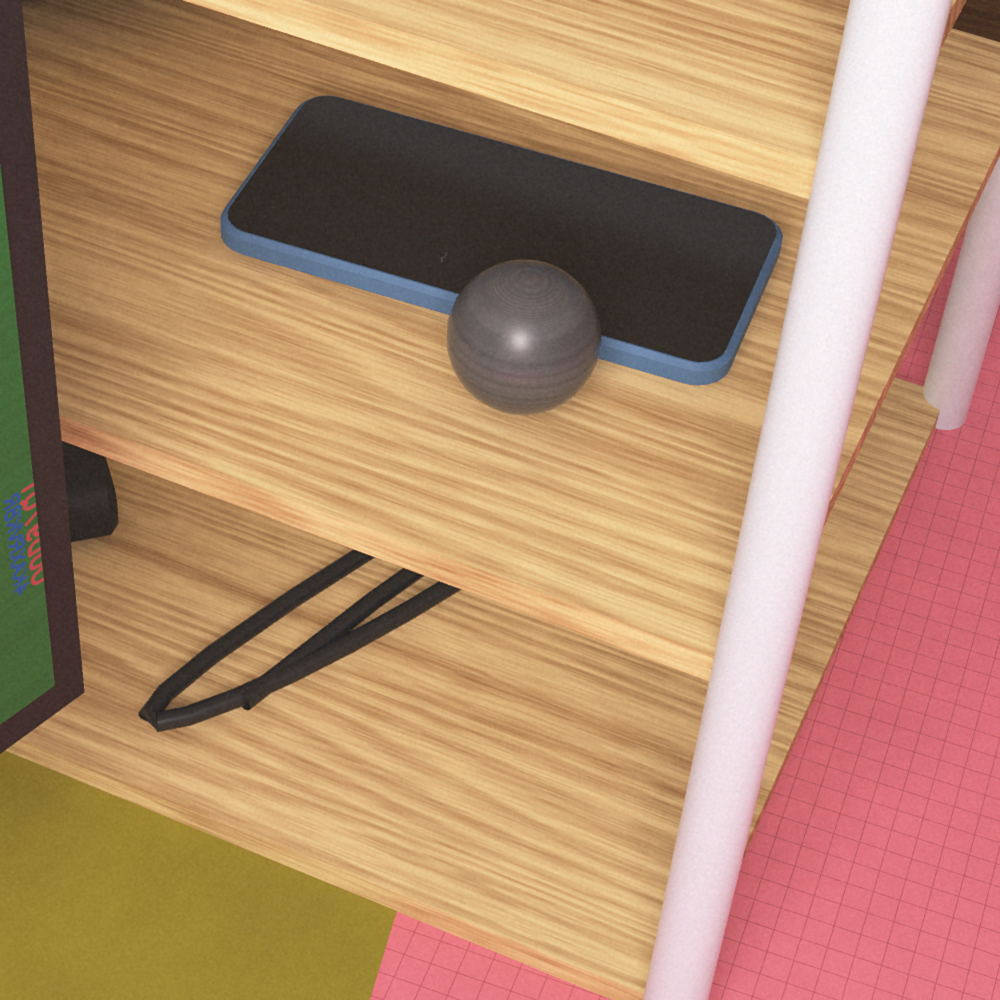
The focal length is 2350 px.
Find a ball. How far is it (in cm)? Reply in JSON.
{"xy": [523, 337], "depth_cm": 58.3}
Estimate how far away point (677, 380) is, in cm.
62.3
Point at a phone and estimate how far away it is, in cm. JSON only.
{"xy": [496, 206], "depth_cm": 65.8}
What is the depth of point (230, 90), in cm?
70.0
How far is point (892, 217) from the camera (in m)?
0.451
